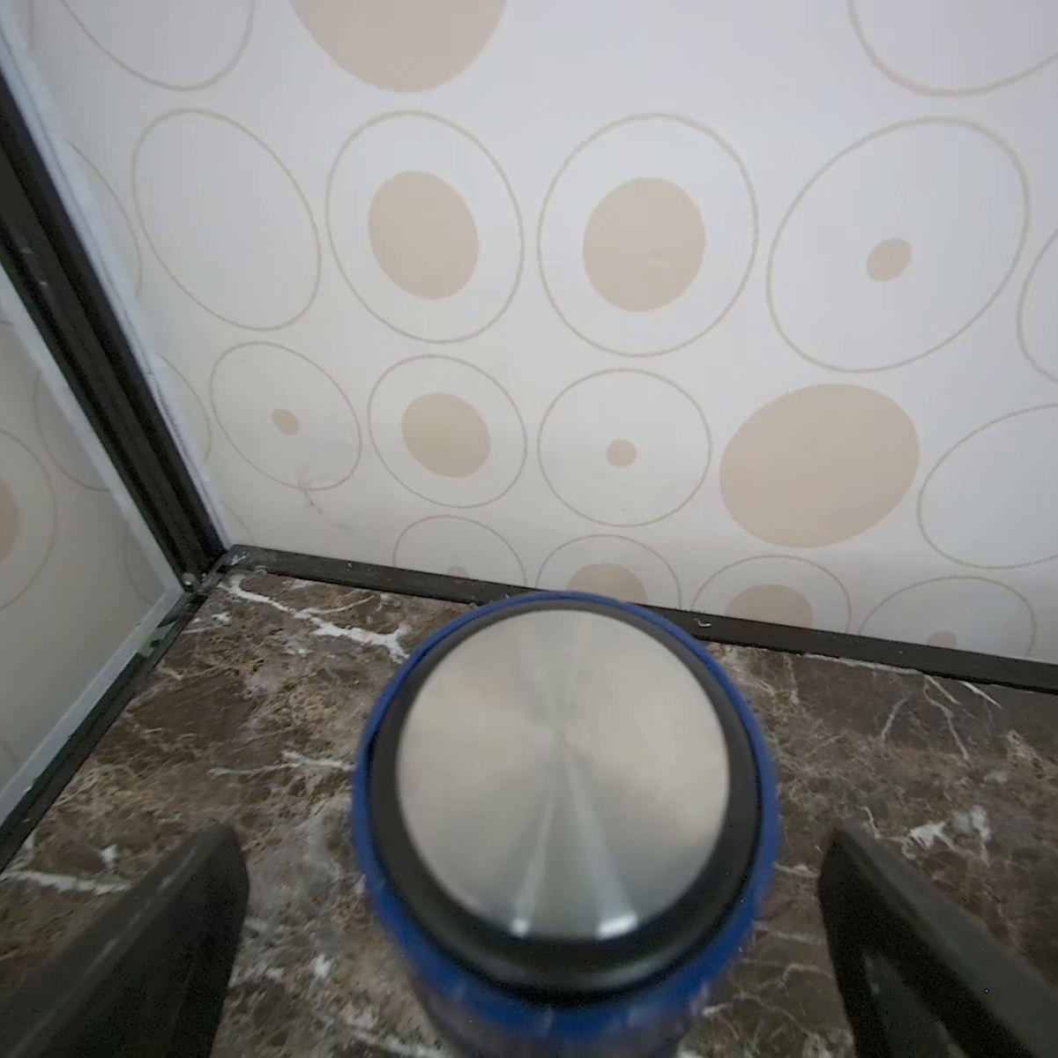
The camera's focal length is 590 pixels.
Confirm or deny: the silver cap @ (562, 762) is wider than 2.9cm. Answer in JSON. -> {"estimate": true}
